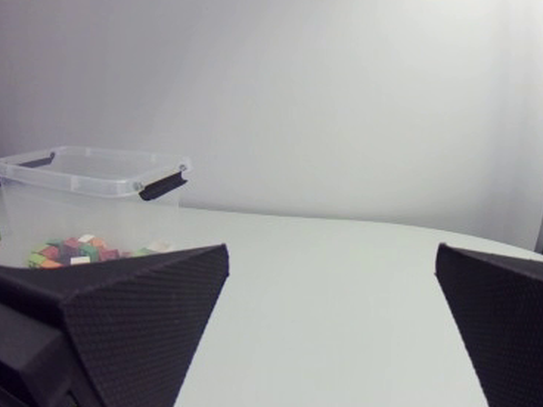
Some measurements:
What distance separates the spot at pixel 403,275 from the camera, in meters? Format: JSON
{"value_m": 0.518}
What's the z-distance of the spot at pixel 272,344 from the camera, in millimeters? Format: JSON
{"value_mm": 361}
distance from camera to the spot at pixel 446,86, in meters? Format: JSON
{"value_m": 0.700}
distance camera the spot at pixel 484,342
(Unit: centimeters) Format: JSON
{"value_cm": 6.7}
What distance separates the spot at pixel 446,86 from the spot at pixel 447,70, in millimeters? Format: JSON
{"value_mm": 42}
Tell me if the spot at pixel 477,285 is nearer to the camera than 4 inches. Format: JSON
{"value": true}
